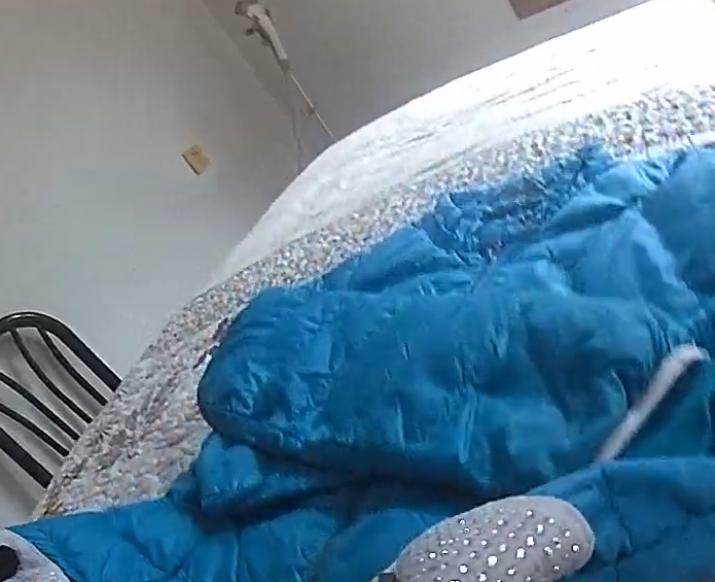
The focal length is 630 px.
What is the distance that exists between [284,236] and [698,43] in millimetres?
709

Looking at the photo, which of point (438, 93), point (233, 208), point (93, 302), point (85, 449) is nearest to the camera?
point (85, 449)

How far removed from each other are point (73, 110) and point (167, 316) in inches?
27.57

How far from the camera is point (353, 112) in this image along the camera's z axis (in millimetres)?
2296

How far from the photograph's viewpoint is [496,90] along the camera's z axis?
1.08 m

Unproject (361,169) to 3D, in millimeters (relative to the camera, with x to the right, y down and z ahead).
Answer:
(4, -220, 1131)

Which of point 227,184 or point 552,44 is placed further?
point 227,184

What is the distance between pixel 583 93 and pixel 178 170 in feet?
4.88

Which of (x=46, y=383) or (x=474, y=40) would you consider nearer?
(x=46, y=383)

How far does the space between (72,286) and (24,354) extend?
0.25 m

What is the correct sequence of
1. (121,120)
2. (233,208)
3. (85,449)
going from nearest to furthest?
1. (85,449)
2. (121,120)
3. (233,208)

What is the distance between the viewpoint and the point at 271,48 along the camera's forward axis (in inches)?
82.96

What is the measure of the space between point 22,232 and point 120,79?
25.60 inches

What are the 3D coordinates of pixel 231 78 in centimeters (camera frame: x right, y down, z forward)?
(-47.9, -81.3, 227.6)

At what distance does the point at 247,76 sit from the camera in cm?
234.0

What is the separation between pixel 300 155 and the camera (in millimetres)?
2406

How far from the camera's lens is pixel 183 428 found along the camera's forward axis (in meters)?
0.62

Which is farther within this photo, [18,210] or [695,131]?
[18,210]

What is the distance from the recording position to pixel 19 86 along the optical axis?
1.58 metres

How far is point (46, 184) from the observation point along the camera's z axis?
159.8 centimetres

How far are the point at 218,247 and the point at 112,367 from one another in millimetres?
572

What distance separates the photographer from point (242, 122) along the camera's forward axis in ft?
7.44

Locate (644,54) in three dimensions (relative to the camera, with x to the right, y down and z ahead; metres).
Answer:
(0.395, -0.363, 0.808)
